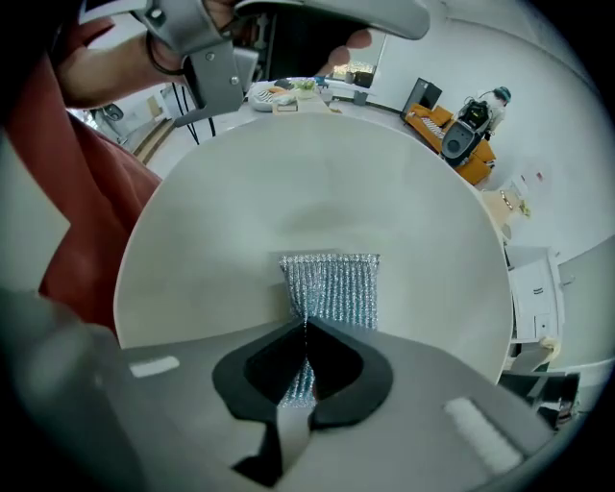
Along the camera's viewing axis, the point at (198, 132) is 1541 millimeters out.
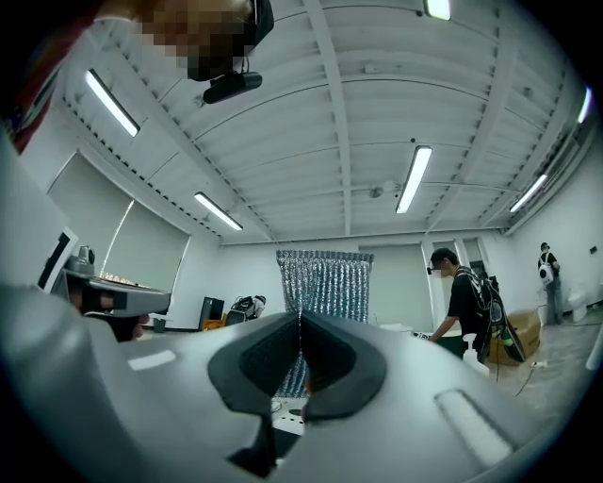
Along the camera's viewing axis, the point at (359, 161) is 1621 millimeters out.
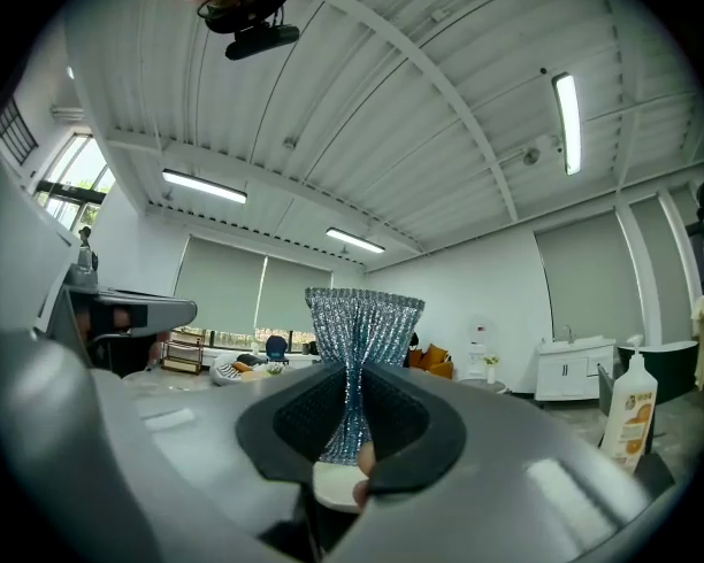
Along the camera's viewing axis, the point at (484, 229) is 2399 millimeters out.
